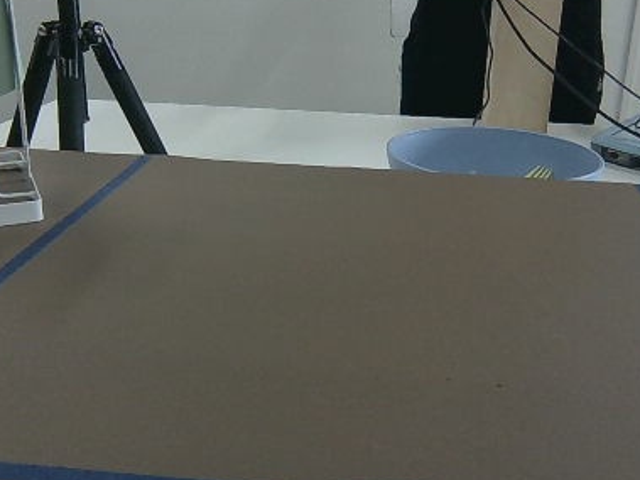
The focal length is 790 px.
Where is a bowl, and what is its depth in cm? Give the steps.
Position in the image: (463, 149)
Opposite edges: (387, 145), (599, 157)
Size in the image = sqrt((599 - 387)**2 + (157 - 145)**2) = 212 px
True size ~ 19.7 cm
Depth = focal length * true size / size in the image = 790 * 19.7 / 212 = 73.4 cm
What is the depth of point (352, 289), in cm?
42.4
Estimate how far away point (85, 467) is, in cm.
27.9
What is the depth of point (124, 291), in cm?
41.3
